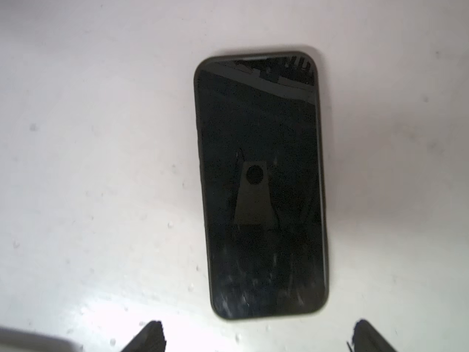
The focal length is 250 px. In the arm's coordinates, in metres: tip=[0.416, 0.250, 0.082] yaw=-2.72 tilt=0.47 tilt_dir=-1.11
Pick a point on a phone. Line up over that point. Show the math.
Phone: at (256, 94)
Going straight down, the gripper lands at: (258, 278)
Offset right in the picture ≈ -0.001 m
Offset up in the picture ≈ 0.103 m
Picture right, in the arm's axes = (cos(yaw), sin(yaw)) = (cos(-2.72), sin(-2.72)) = (-0.912, -0.409)
Picture up, in the arm's axes = (-sin(yaw), cos(yaw)) = (0.409, -0.912)
Move = offset right * picture right + offset up * picture up = -0.001 * (-0.912, -0.409) + 0.103 * (0.409, -0.912) = (0.043, -0.094) m
New position = tip + move = (0.416, 0.250) + (0.043, -0.094) = (0.459, 0.156) m
Distance to move = sqrt(0.043^2 + (-0.094)^2) = 0.103 m
Lined up before moving (within 0.02 m)? 0.103 >= 0.02, so no
